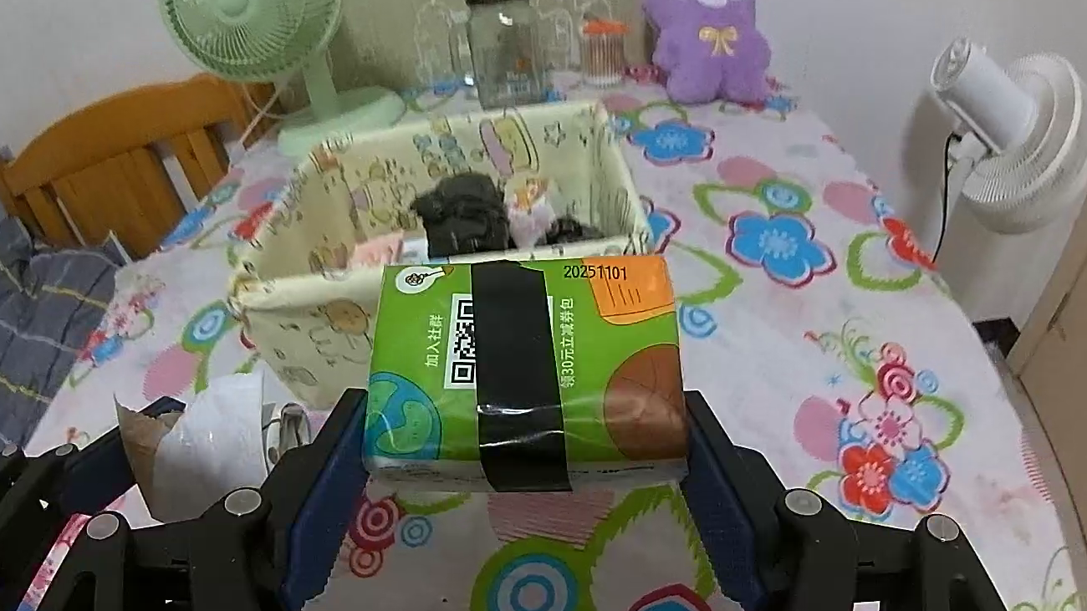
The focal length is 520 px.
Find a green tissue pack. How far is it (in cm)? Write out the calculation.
Location: (510, 374)
Opposite edges: (369, 380), (679, 370)
Apparent size = sqrt((679 - 369)^2 + (380 - 370)^2) = 310 px
Real size: about 6.7 cm
Depth = focal length * real size / apparent size = 520 * 6.7 / 310 = 11.2 cm
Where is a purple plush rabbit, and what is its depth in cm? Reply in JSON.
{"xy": [710, 54], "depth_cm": 48.7}
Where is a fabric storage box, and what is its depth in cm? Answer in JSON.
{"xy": [306, 311], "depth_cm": 21.1}
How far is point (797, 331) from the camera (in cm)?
26.7
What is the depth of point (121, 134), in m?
0.699
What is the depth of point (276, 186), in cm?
50.7
